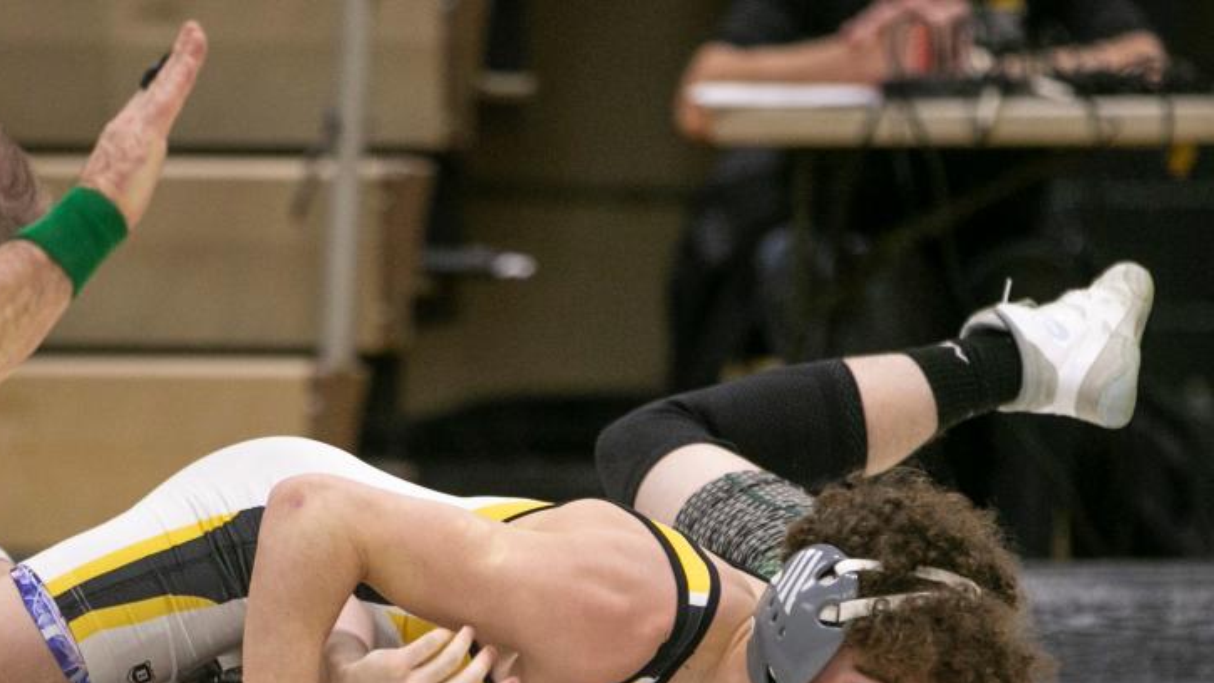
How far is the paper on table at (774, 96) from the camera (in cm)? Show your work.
Endpoints: (688, 96), (882, 96)
True span ≈ 23.6 cm
Span in the image = 882 − 688 = 194 px
Focal length ≈ 8850 px
Depth = focal length × true span ÷ span in the image = 8850 × 23.6 ÷ 194 = 1076.6 cm
